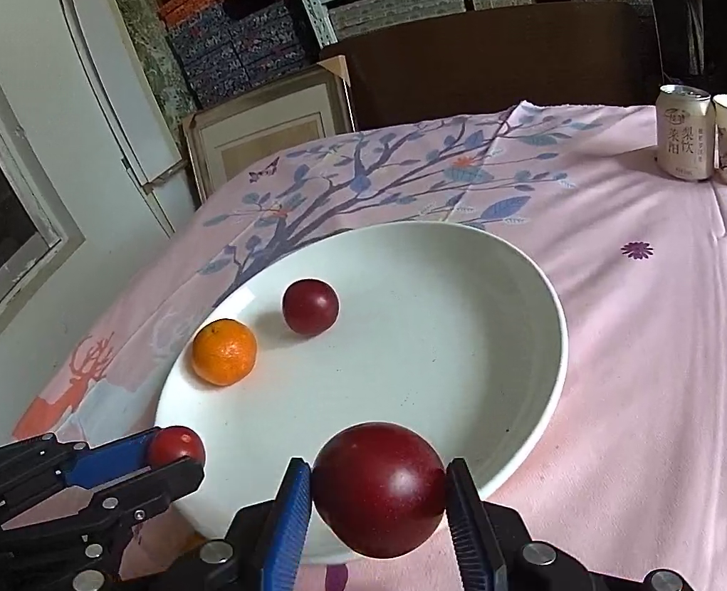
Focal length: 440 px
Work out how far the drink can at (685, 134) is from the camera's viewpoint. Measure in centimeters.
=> 31.9 cm
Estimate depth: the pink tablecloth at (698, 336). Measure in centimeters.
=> 21.1 cm
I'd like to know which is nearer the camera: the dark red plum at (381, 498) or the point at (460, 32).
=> The dark red plum at (381, 498)
